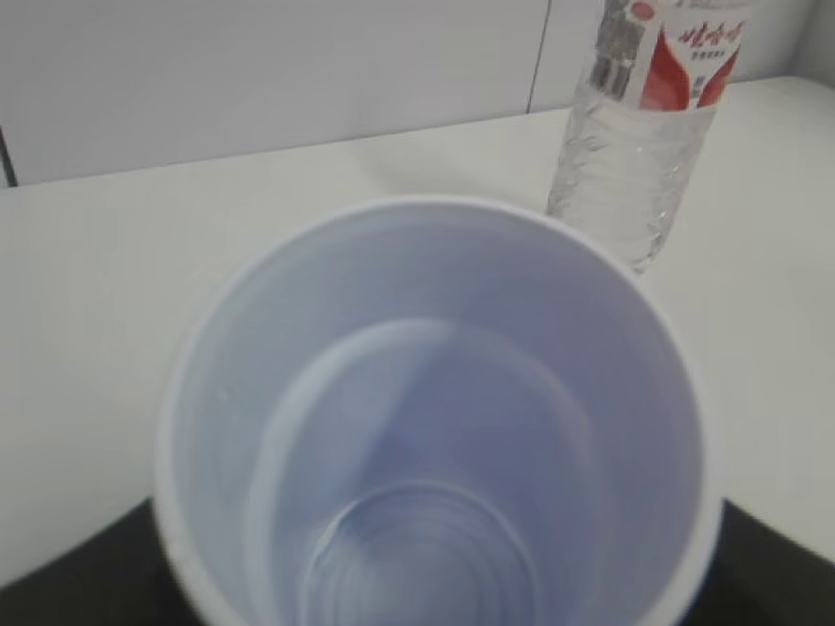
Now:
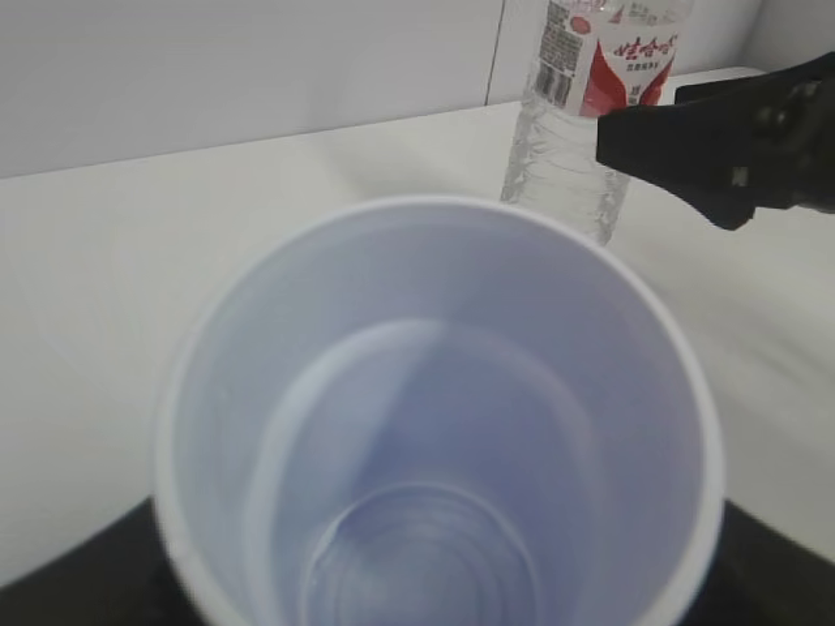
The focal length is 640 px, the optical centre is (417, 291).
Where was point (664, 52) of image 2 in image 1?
[731, 40]
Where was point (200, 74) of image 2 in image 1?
[243, 79]
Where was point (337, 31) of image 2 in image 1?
[380, 36]
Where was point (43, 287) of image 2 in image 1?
[85, 286]
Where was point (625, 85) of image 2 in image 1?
[689, 75]
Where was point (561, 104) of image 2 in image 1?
[619, 97]
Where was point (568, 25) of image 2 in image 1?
[629, 12]
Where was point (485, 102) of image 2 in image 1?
[528, 110]
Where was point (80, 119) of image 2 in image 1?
[124, 122]
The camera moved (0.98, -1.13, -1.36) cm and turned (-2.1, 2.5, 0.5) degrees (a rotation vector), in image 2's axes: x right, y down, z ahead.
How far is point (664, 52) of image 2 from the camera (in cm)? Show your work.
Match in image 1: (731, 40)
Lens distortion: small
Without the rotation = (731, 40) rotated by (2.1, -2.5, -0.5) degrees = (699, 15)
Shift in y = 15 - 52 = -37 px
Pixels from centre = 15 - 291 = -276 px
Depth = (focal length * move down - pixels from centre * move ahead) / shift = (640 * (-1.13) - (-276) * (-1.36)) / (-37) = (-723.2 - 375.36) / (-37) = -1098.56 / (-37) = 29.7 cm
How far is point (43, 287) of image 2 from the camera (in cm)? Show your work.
Match in image 1: (85, 286)
Lens distortion: small
Without the rotation = (85, 286) rotated by (2.1, -2.5, -0.5) degrees = (48, 265)
Shift in y = 265 - 287 = -22 px
Pixels from centre = 265 - 291 = -26 px
Depth = (focal length * move down - pixels from centre * move ahead) / shift = (640 * (-1.13) - (-26) * (-1.36)) / (-22) = (-723.2 - 35.36) / (-22) = -758.56 / (-22) = 34.5 cm
